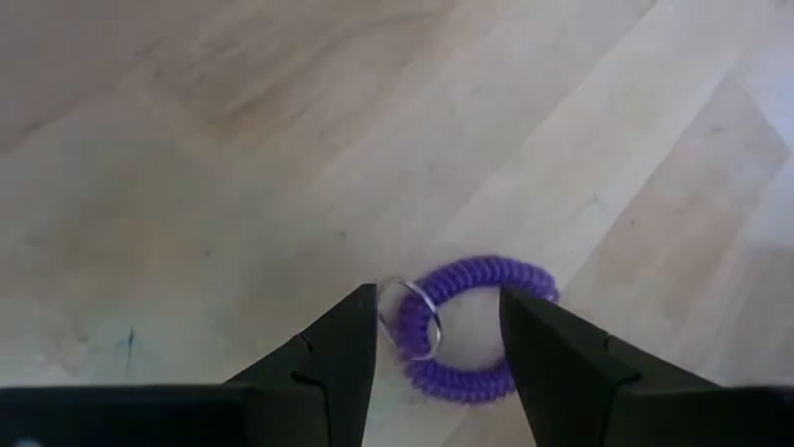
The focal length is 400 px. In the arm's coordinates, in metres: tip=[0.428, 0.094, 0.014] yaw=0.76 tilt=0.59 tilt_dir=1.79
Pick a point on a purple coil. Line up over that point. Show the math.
Purple coil: pixel (478, 328)
Going straight down, the gripper lands at: (417, 296)
Offset right in the picture ≈ 0.021 m
Offset up in the picture ≈ -0.011 m
Picture right, in the arm's axes = (cos(yaw), sin(yaw)) = (cos(0.76), sin(0.76)) = (0.725, 0.689)
Picture up, in the arm's axes = (-sin(yaw), cos(yaw)) = (-0.689, 0.725)
Move = offset right × picture right + offset up × picture up = 0.021 × (0.725, 0.689) + (-0.011) × (-0.689, 0.725) = (0.023, 0.006) m
Target = tip + move = (0.428, 0.094) + (0.023, 0.006) = (0.451, 0.100) m
Distance to move = √(0.023² + 0.006²) = 0.024 m
Lined up already (within 0.02 m)? 0.024 ≥ 0.02, so no
